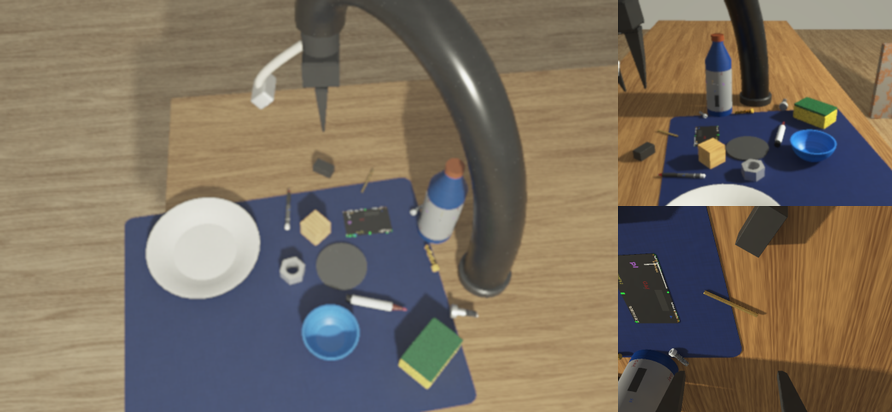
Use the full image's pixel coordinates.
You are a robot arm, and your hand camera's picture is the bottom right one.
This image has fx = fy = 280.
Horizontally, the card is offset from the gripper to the left.
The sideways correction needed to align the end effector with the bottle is 10.4cm to the left.
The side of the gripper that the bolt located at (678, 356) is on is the left.
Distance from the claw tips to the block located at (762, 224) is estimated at 12.4cm.
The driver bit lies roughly 16.5cm from the fingertips.
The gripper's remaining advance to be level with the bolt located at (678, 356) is 15.5cm.
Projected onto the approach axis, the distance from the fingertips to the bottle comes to 8.6cm.
